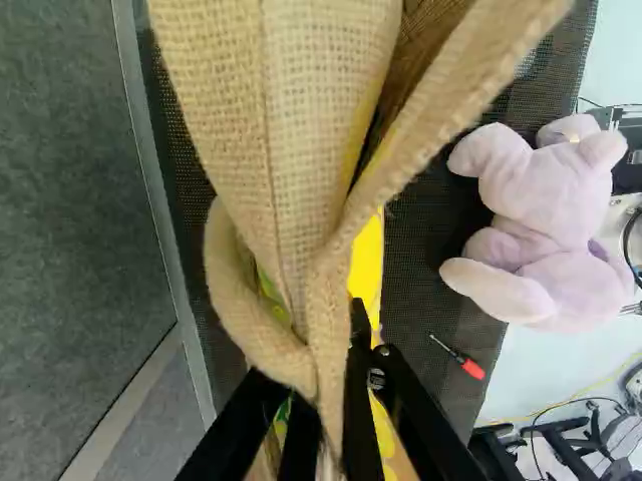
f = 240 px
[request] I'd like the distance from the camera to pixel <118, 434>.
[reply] Looks like 0.260 meters.
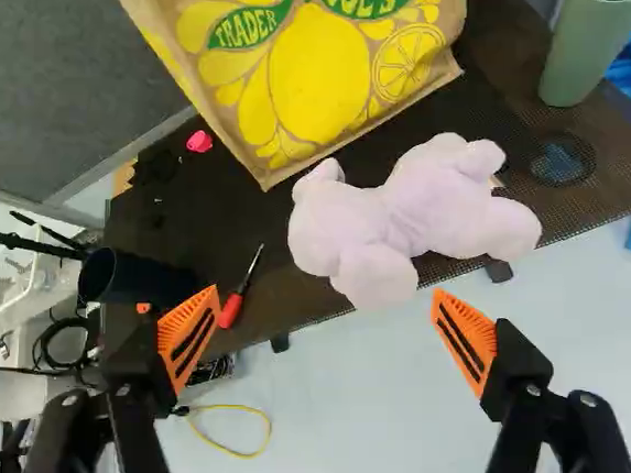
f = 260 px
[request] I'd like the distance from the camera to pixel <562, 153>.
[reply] Looks like 0.351 meters.
